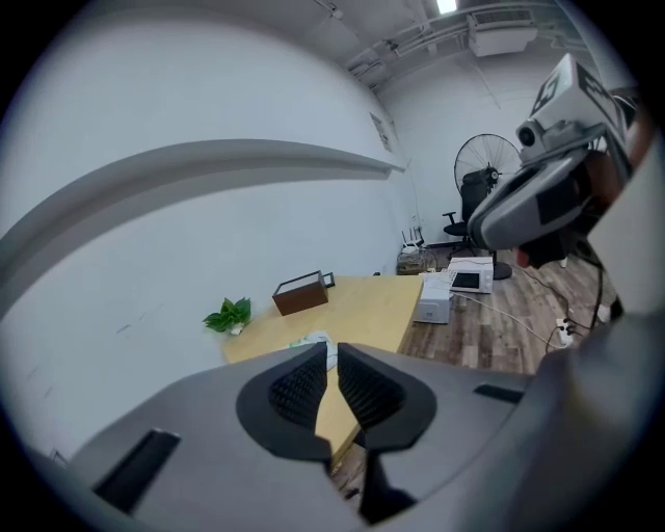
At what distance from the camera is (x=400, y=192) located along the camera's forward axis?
93.44 inches

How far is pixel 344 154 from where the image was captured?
108.6 centimetres

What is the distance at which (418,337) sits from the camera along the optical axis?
111.3cm

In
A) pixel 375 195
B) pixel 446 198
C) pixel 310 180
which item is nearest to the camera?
pixel 310 180

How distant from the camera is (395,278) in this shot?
607mm

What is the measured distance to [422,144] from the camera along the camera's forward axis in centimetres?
198.3

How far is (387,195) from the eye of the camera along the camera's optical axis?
193.2cm

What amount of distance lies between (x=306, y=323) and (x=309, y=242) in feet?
1.820

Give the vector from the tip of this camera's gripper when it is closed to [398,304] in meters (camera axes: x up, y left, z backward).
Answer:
(-0.069, -0.194, -0.344)

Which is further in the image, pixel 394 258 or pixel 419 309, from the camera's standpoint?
pixel 394 258

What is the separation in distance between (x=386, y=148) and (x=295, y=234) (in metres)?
1.868

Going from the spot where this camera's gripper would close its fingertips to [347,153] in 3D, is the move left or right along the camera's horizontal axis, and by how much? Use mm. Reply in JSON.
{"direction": "right", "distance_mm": 108}

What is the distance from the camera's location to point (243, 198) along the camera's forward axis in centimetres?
67.0

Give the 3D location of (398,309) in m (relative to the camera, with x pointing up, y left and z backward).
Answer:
(-0.131, -0.195, -0.437)

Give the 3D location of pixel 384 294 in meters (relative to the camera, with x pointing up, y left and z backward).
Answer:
(-0.104, -0.184, -0.532)

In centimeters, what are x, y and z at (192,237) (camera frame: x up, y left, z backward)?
(11.3, 56.8, -50.7)

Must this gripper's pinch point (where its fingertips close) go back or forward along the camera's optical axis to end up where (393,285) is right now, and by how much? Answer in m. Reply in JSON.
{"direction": "forward", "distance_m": 0.458}

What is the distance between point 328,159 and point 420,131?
215.6cm

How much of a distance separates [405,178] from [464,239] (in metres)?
1.402

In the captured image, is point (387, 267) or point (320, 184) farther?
point (387, 267)

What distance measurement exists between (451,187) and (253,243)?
2.839m

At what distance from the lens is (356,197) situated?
139.3 centimetres

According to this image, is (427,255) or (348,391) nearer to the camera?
(348,391)

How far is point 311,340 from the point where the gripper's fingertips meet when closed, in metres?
0.303

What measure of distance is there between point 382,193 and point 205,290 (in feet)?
6.651

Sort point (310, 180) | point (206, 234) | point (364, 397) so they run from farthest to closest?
point (310, 180) > point (206, 234) > point (364, 397)

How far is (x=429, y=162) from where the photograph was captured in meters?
2.040
